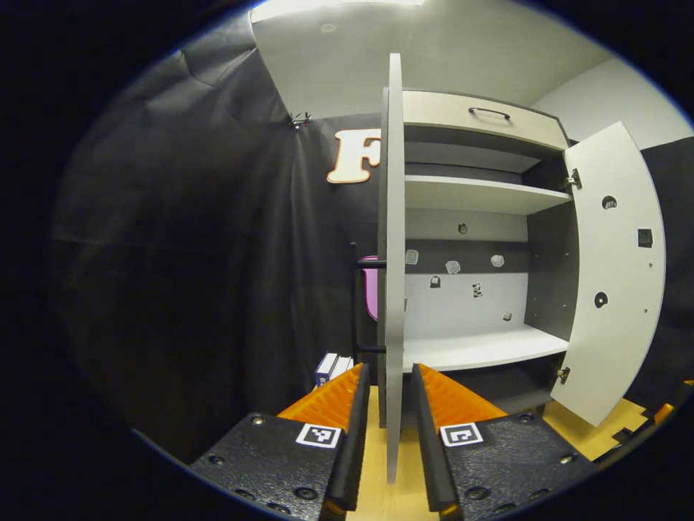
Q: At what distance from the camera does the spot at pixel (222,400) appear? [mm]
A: 415 millimeters
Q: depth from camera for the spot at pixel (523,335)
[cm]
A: 50.6 centimeters
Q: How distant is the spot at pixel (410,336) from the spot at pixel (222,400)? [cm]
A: 58.2 centimeters
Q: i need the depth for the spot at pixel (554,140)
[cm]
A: 33.1 centimeters
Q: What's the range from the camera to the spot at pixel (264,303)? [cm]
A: 70.3 centimeters
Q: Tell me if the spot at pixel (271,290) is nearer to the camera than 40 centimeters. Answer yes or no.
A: no
